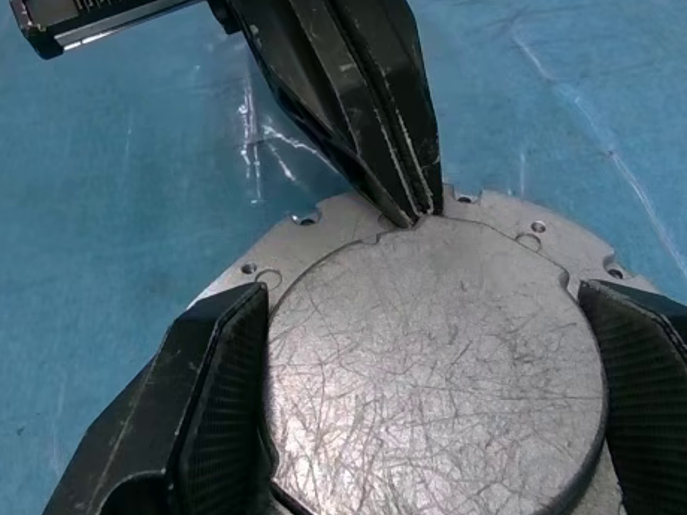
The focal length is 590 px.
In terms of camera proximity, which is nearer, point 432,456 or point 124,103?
point 432,456

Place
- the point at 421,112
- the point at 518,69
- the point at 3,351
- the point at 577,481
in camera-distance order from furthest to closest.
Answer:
1. the point at 518,69
2. the point at 3,351
3. the point at 421,112
4. the point at 577,481

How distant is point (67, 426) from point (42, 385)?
1.5 centimetres

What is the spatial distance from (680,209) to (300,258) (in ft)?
0.374

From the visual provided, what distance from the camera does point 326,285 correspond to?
103 mm

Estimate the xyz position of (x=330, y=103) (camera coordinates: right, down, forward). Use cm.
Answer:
(-0.2, -2.9, 11.1)

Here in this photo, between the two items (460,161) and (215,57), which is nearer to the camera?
(460,161)

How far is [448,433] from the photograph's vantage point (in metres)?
0.084

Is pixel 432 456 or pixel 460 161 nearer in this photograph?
pixel 432 456

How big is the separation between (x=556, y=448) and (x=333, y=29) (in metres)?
0.083

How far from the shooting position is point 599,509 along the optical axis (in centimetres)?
8.1

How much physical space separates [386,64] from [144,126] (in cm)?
12.4

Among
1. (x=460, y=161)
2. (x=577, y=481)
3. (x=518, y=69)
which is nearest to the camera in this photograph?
(x=577, y=481)

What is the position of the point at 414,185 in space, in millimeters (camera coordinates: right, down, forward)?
(13, -13, 112)

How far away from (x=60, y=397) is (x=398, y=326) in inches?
3.74

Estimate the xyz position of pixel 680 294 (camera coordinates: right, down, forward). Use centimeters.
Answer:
(8.3, 0.9, 14.5)

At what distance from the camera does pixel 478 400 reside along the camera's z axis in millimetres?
87

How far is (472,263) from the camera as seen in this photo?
0.104m

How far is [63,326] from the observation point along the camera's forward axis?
15.9 cm

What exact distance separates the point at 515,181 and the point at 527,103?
37mm

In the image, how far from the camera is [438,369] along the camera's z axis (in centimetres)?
9.1

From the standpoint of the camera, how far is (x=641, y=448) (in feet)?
0.262

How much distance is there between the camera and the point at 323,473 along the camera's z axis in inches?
3.20
